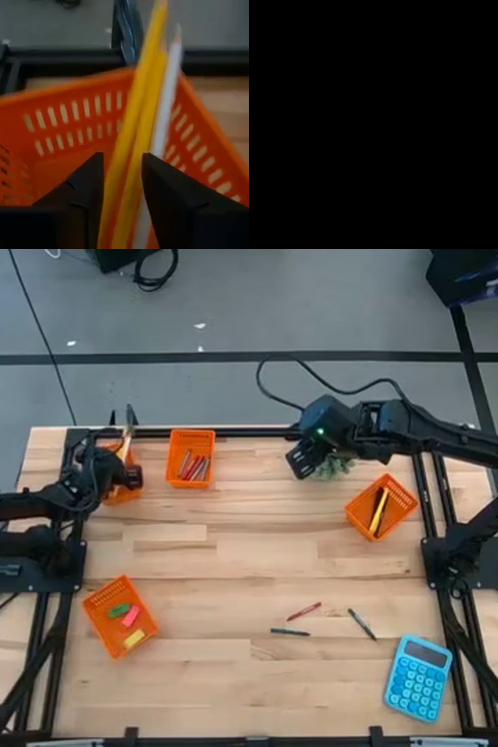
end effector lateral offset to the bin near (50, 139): 0.05m to the left
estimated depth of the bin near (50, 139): 0.14m
